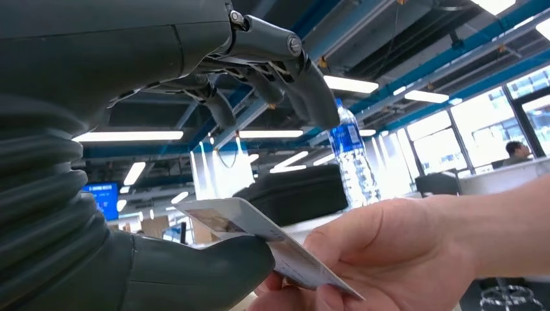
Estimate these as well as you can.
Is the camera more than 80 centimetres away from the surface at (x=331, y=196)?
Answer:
no
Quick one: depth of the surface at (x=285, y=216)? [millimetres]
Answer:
544
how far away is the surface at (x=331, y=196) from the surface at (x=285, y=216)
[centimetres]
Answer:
10.4
